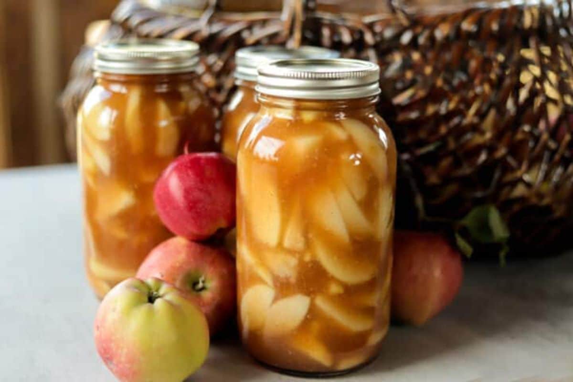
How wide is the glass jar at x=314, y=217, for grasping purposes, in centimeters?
roughly 9.0 cm
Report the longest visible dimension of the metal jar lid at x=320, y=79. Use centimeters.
6.9 cm.
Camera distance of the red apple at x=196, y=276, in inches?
Somewhere near 28.8 in.
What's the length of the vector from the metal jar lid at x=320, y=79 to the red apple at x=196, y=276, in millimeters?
About 159 mm apart.
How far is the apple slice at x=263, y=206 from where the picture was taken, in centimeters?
Approximately 68.1 cm.
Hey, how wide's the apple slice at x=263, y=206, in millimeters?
I'd estimate 19 mm.
